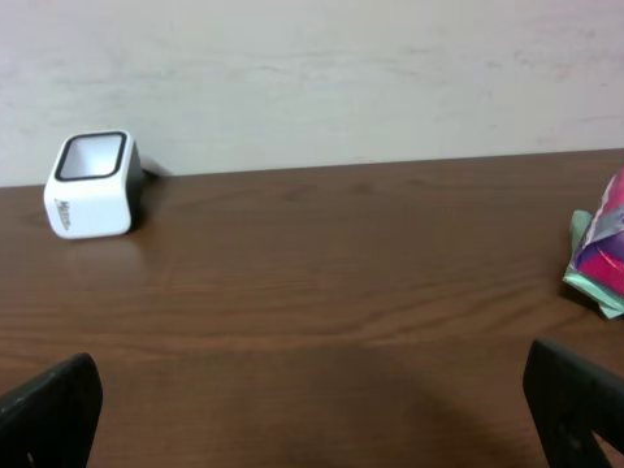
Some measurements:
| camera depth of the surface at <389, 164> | 60.9 cm |
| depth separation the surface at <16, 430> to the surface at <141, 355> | 25.3 cm |
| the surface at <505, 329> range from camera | 33.0 cm |
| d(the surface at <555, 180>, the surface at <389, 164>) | 21.5 cm |
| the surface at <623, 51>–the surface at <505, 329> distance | 45.8 cm |
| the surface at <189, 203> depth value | 53.1 cm |
